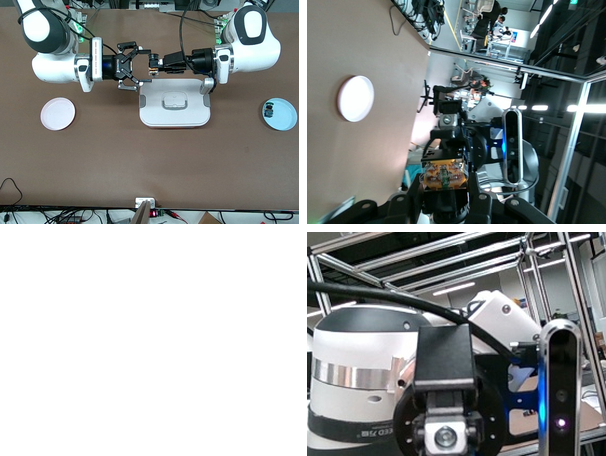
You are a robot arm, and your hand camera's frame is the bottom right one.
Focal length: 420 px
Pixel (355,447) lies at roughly 13.1 inches from the camera.
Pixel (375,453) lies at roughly 13.2 inches from the camera.
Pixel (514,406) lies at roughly 11.8 inches from the camera.
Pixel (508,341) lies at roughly 12.3 inches from the camera.
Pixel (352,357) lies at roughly 12.4 inches from the camera.
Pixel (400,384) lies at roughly 12.3 inches from the camera.
